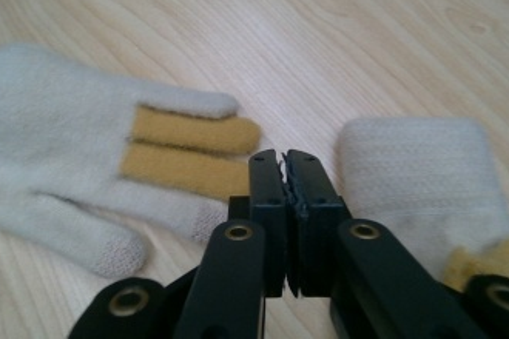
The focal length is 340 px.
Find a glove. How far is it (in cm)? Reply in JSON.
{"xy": [47, 150], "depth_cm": 16.2}
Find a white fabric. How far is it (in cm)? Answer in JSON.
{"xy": [421, 187], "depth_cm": 15.3}
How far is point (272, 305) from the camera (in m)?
0.149
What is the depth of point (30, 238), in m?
0.154
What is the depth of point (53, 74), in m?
0.167
